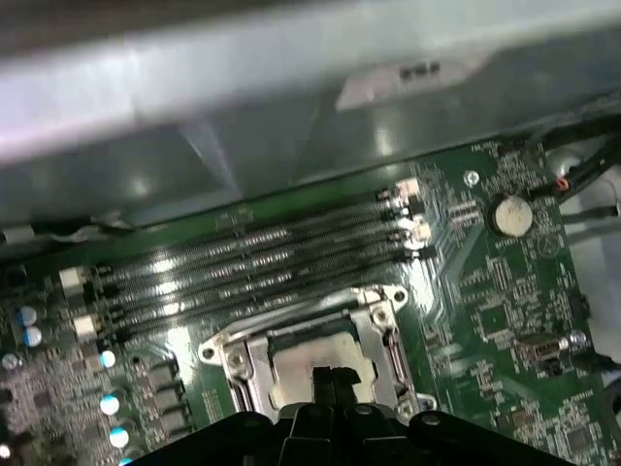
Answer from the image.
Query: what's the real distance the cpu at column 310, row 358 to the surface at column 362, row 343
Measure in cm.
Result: 2.5 cm
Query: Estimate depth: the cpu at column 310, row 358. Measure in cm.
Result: 17.5 cm
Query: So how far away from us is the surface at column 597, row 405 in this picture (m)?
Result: 0.200 m
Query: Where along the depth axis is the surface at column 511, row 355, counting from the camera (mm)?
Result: 195 mm
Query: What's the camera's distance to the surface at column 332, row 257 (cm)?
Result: 18.3 cm
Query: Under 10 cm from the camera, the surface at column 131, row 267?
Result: No
